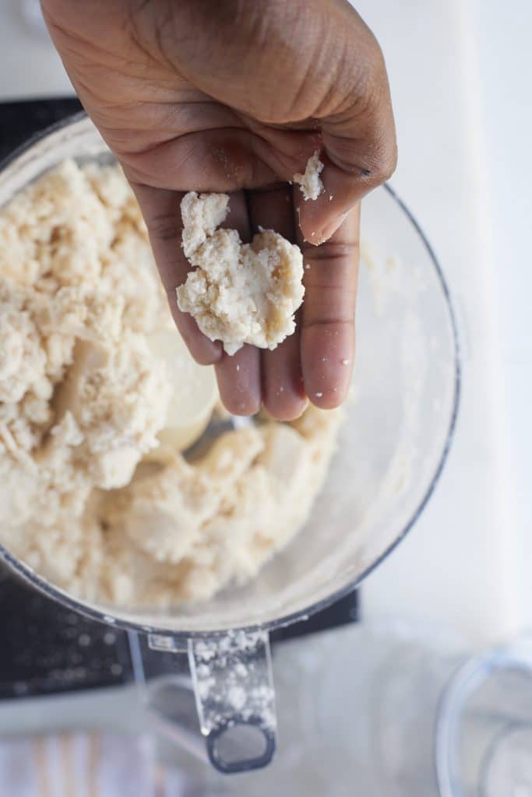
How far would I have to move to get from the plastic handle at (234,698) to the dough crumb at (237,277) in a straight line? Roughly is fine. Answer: 0.17 metres
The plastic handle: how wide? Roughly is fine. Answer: 0.03 metres
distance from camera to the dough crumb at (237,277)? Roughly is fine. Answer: 0.43 metres
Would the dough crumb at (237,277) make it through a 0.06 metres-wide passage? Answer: yes
